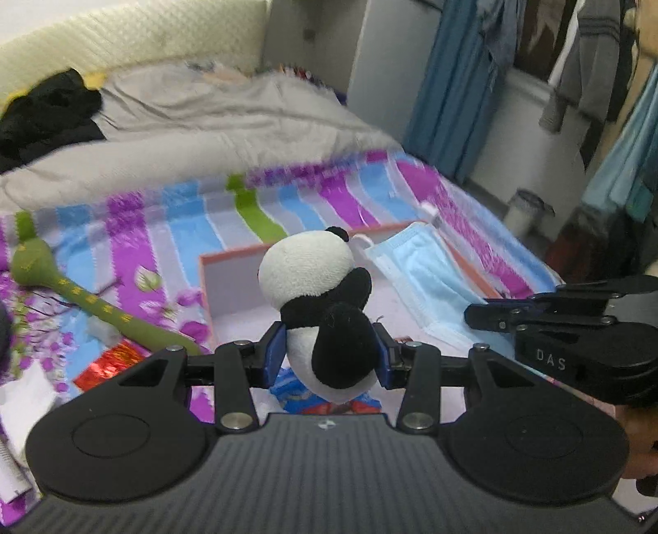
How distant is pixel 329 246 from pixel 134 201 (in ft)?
1.693

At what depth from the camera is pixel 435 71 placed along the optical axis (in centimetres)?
190.5

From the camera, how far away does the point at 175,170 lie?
552 millimetres

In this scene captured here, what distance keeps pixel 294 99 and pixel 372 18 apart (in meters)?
1.047

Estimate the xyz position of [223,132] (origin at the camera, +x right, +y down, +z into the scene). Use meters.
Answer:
(-0.254, -0.306, 0.673)

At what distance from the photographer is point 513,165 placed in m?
1.867

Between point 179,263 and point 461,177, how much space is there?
2.175 m

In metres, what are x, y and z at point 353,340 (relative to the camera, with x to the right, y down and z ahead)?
(0.010, 0.032, 0.115)

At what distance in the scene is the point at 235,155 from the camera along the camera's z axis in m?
0.625

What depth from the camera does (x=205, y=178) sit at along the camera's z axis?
58.0 cm

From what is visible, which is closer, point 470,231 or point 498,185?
point 470,231

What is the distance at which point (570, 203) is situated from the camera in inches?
62.39

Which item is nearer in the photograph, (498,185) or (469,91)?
(469,91)

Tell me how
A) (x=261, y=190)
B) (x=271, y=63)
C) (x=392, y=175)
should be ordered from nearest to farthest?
(x=261, y=190), (x=392, y=175), (x=271, y=63)

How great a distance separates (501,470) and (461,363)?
5.3 centimetres

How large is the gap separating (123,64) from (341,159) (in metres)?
1.455

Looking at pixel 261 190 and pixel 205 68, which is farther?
pixel 205 68

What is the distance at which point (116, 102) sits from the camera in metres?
0.713

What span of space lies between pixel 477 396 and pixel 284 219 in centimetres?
54.7

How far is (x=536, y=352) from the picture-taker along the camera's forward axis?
0.382 ft

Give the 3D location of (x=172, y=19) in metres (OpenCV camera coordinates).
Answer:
(-0.859, -1.322, 1.144)

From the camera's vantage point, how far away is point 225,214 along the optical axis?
573mm

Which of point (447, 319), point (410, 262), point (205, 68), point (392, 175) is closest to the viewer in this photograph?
point (447, 319)
